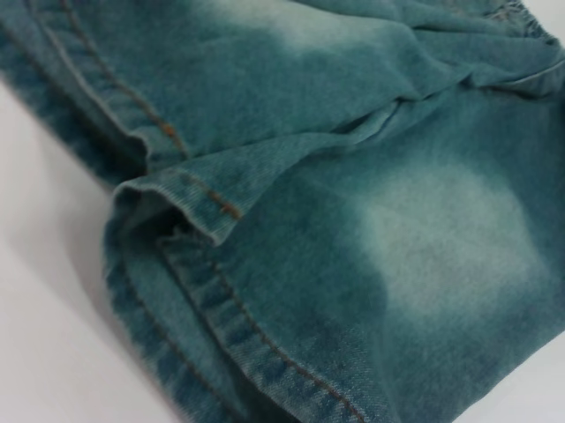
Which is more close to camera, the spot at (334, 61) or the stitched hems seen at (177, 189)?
The stitched hems seen at (177, 189)
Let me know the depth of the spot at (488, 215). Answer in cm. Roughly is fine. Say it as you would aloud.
Thirty-four centimetres
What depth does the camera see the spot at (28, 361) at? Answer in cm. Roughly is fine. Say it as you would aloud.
Seventeen centimetres
